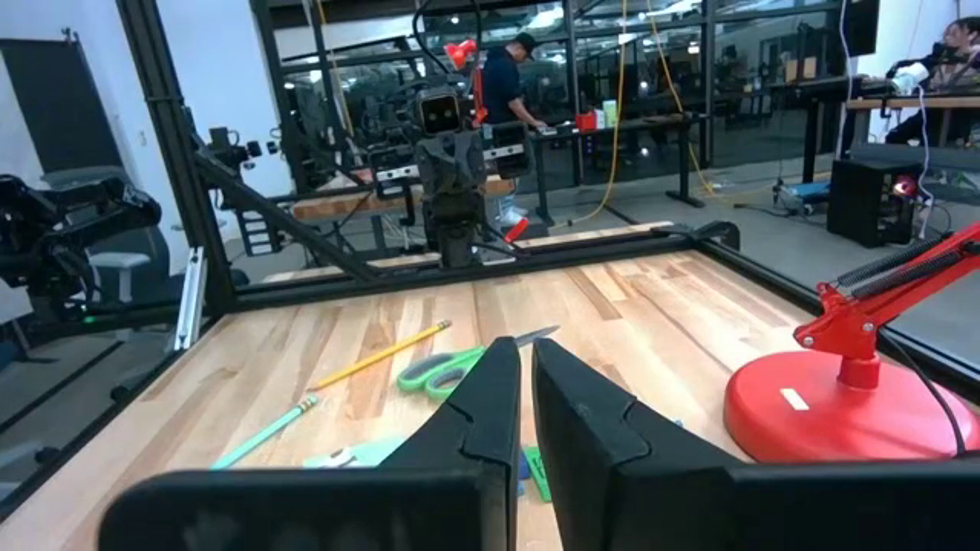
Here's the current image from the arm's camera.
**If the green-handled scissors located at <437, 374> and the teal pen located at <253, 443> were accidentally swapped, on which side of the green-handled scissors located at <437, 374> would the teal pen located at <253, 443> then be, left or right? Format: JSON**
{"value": "right"}

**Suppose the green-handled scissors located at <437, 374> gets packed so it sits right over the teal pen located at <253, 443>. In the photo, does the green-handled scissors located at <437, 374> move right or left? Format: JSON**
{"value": "left"}

